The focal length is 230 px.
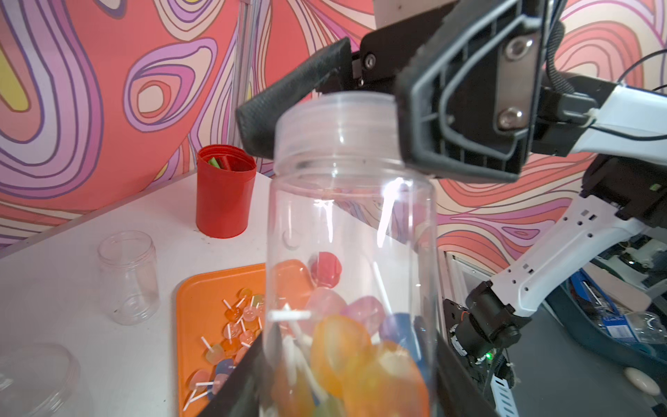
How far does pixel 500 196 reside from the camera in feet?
2.098

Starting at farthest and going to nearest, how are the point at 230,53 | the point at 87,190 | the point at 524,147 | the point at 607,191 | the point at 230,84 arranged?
1. the point at 230,84
2. the point at 230,53
3. the point at 87,190
4. the point at 607,191
5. the point at 524,147

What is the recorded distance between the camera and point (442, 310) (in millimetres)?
538

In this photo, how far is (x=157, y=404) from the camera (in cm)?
27.2

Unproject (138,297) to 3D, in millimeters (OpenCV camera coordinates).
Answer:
(-266, 118, 315)

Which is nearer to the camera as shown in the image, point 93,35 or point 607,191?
point 607,191

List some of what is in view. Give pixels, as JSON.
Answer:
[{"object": "jar", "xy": [348, 223]}]

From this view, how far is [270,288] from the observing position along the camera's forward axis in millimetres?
73

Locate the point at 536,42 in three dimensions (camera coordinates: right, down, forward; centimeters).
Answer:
(6.1, -4.6, 7.0)

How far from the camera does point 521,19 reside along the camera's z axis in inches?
2.65

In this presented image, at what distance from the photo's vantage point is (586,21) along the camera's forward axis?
18.68 inches

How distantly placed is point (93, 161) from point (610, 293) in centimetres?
124.8

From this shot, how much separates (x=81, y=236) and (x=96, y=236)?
0.019 metres

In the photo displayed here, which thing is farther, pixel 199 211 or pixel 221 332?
pixel 199 211

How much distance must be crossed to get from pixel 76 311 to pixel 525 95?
0.507 metres

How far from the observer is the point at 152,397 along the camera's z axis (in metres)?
0.275

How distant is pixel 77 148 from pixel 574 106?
2.210ft

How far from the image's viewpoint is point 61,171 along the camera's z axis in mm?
400
